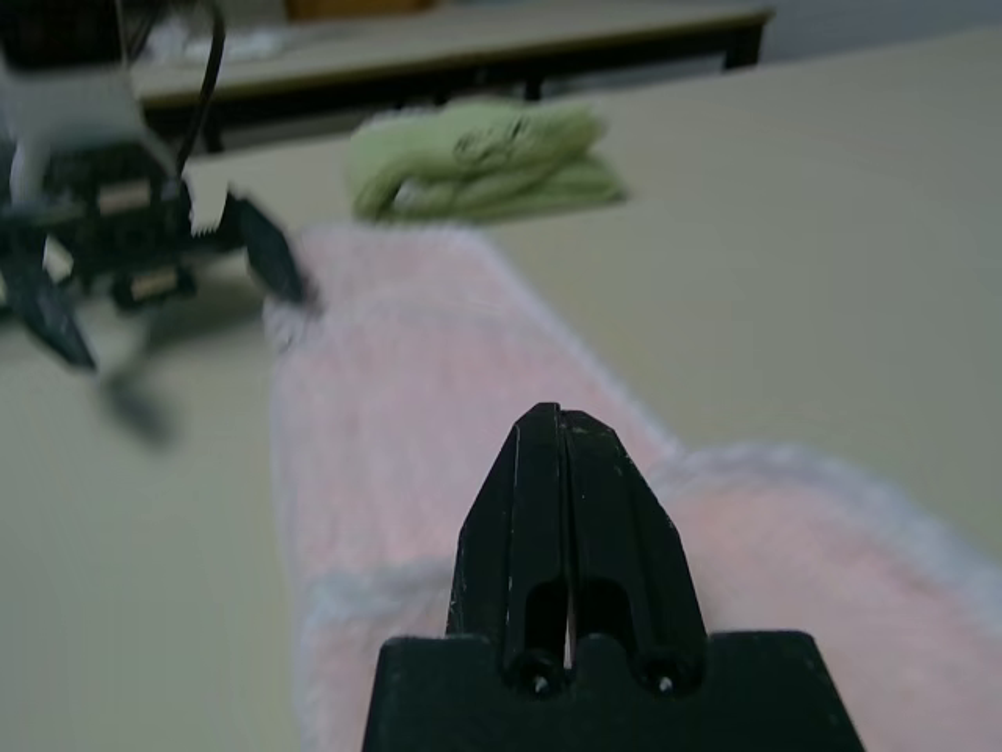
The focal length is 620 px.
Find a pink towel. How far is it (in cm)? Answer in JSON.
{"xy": [404, 383], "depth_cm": 23.4}
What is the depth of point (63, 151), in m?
0.237
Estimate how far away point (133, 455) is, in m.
0.231
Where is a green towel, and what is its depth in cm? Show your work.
Pixel: (475, 160)
Edge pixels: (350, 179), (591, 144)
Span in the image = √((591 - 350)² + (179 - 144)²) = 244 px
Real span ≈ 15.8 cm
Distance from the camera = focal length × real span / span in the image = 620 × 15.8 / 244 = 40.1 cm
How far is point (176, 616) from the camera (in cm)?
17.3
